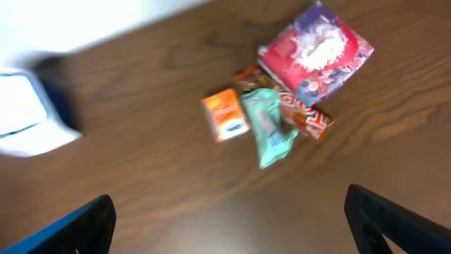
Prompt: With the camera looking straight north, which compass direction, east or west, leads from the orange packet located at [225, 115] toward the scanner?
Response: west

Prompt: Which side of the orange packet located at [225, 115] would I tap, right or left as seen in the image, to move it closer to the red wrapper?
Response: left

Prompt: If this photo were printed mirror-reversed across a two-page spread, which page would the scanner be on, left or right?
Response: right

